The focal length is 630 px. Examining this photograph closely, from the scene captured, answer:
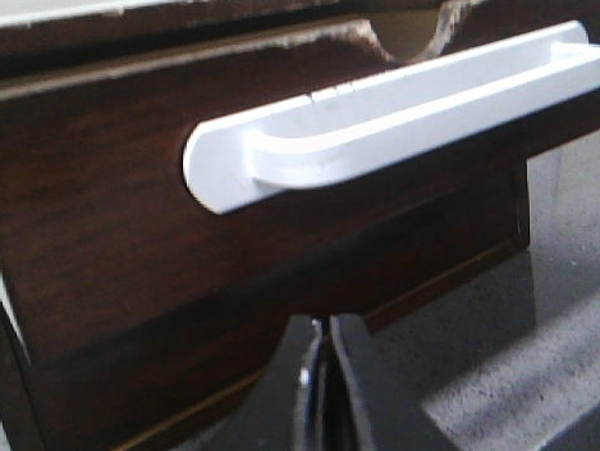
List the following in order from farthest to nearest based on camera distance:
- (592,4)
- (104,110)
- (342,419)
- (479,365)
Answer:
(479,365) > (592,4) > (104,110) > (342,419)

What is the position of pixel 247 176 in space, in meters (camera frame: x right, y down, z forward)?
(-0.016, -0.016, 0.198)

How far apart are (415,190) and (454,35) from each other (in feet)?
0.206

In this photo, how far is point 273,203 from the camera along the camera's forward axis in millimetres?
213

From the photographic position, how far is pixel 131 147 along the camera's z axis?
18.2cm

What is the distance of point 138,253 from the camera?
0.630 feet

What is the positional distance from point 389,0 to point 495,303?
193 mm

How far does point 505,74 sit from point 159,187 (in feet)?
0.498

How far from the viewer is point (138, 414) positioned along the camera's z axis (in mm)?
308

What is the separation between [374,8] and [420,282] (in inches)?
6.61

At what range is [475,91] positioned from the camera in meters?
0.213

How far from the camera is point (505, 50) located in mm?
253

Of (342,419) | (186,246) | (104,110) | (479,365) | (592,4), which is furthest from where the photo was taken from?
(479,365)

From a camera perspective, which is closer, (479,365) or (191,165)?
(191,165)

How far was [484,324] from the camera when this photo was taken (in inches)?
14.66

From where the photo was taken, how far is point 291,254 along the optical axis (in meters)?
0.222

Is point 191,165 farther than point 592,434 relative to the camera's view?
No

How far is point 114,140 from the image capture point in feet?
0.588

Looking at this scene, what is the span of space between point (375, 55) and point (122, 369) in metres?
0.182

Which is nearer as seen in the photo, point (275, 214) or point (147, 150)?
point (147, 150)

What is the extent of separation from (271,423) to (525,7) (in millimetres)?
238

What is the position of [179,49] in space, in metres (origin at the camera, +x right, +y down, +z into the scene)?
(-0.054, -0.078, 0.279)

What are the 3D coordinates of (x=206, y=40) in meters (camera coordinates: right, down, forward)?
(-0.043, -0.084, 0.285)
